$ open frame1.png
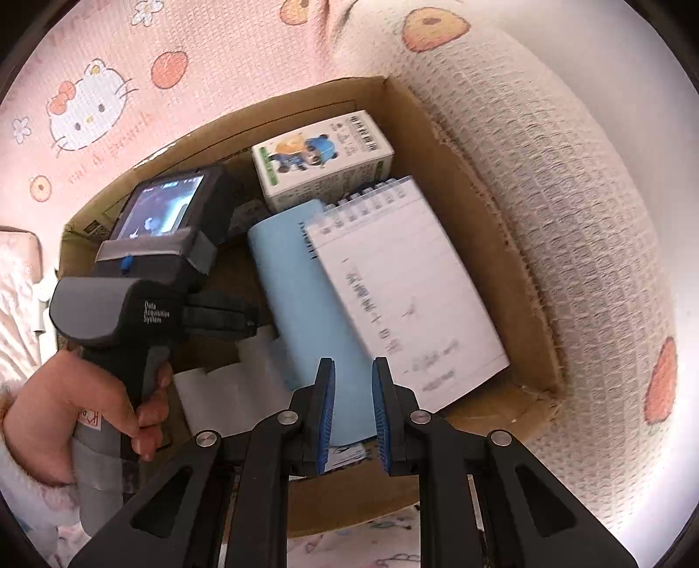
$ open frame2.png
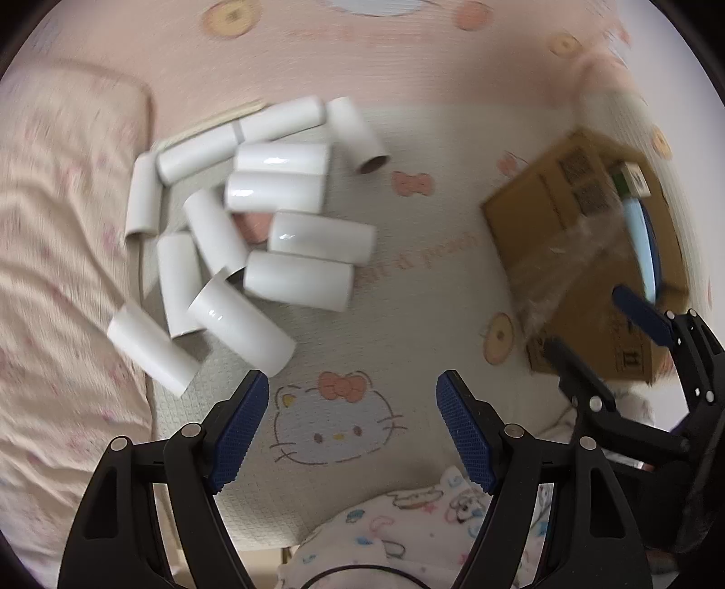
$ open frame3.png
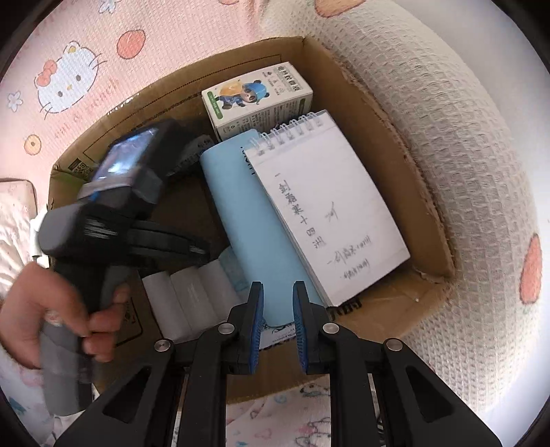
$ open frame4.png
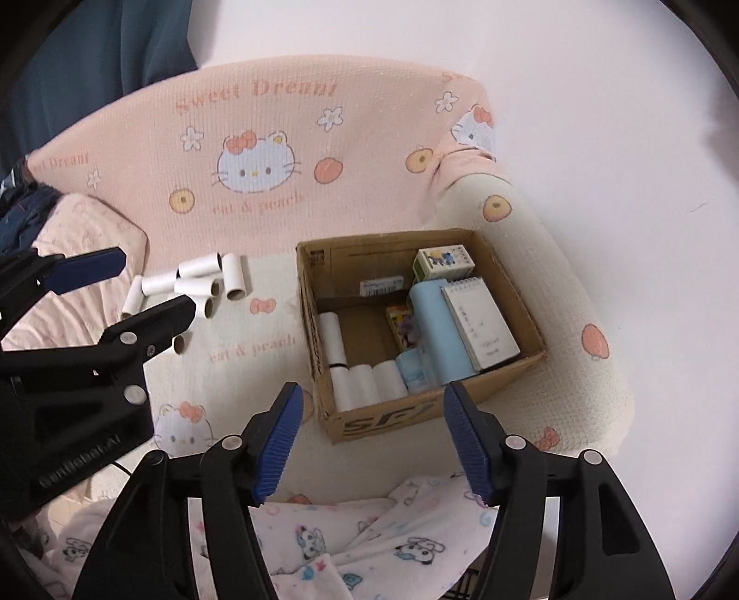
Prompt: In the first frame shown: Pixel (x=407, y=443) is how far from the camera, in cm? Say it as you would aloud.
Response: Seven centimetres

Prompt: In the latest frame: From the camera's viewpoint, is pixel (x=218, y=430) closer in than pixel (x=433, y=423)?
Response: Yes

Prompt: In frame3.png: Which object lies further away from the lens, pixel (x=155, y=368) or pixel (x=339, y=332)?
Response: Pixel (x=339, y=332)

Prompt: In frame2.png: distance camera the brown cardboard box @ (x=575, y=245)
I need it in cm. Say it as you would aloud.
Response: Twenty-one centimetres

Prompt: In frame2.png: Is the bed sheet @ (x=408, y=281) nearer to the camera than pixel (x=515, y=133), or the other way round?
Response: The bed sheet @ (x=408, y=281)

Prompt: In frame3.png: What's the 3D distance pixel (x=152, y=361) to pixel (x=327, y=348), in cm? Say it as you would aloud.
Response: Six centimetres

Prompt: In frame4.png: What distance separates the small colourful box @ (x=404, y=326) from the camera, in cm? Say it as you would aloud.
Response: Fifty centimetres

